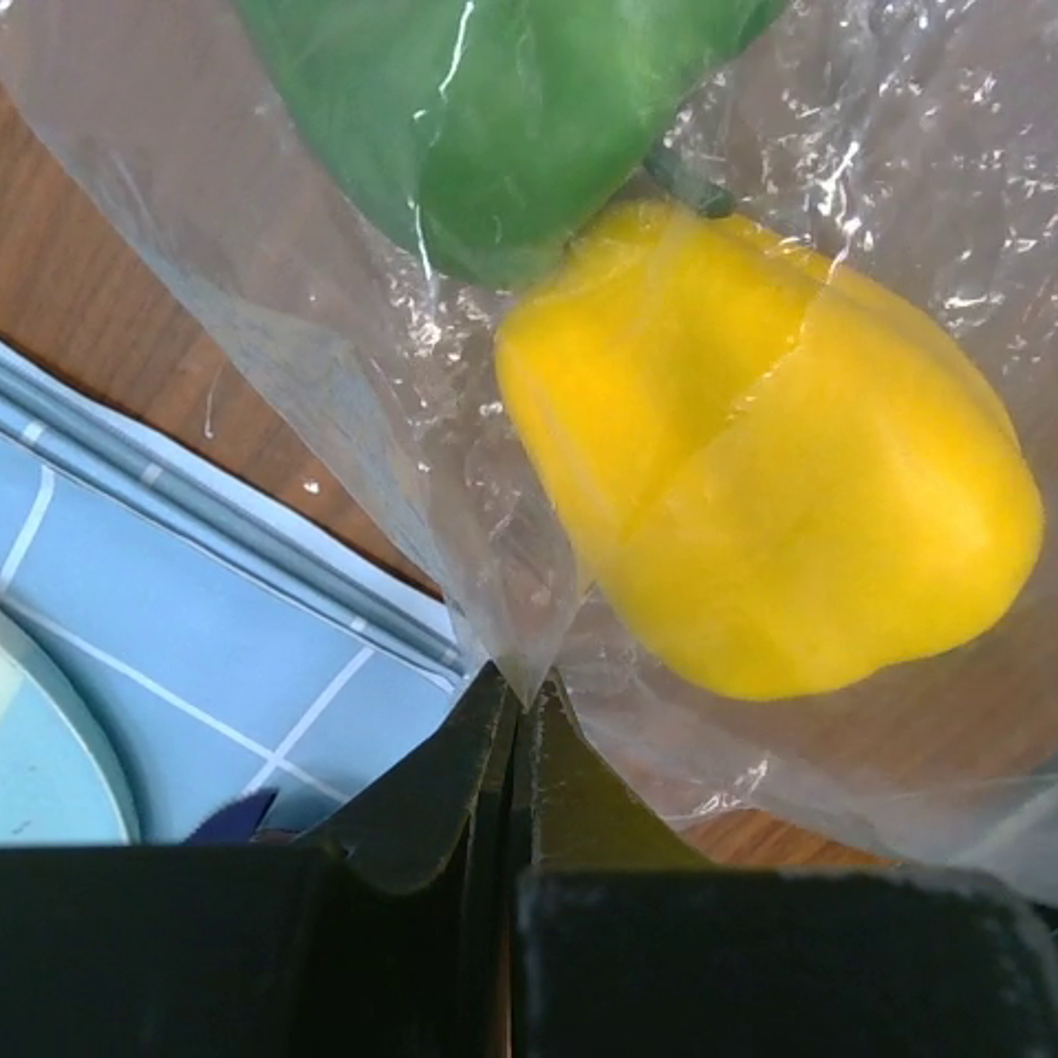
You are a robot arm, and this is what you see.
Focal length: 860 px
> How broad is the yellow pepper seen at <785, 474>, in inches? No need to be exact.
3in
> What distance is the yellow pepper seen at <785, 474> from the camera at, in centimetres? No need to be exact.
13cm
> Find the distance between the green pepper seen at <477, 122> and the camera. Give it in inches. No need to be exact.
5in
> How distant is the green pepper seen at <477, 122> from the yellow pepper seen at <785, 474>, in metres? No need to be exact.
0.07m
